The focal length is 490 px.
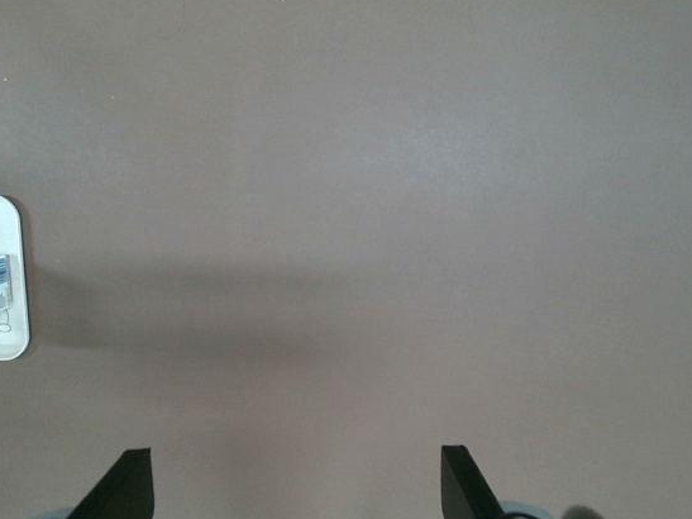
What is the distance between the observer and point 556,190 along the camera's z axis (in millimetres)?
611

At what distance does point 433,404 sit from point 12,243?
0.591 meters

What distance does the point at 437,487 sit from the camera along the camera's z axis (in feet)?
2.167

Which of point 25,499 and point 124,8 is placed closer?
point 124,8

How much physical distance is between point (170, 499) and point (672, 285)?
727 millimetres

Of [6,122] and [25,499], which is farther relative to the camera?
[25,499]

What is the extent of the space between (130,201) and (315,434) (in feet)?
1.281

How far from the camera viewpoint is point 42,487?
2.190ft

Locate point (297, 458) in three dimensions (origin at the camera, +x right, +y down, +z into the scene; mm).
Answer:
(-66, 273, 657)

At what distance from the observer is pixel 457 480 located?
128 millimetres

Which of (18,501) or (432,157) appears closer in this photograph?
(432,157)

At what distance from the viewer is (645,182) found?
0.609 meters

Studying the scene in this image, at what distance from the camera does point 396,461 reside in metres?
0.656

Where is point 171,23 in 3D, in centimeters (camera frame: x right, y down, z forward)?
(-21.1, -28.5, 59.1)

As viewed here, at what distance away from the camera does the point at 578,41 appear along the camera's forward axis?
0.589m

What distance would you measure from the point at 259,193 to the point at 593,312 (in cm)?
45.0

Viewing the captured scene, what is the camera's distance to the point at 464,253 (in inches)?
24.46

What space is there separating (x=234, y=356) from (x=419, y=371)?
0.801 ft

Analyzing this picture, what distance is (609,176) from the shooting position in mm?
608

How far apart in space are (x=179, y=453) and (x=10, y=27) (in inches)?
23.12

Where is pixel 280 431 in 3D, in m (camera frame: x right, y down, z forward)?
(-0.089, 0.233, 0.653)
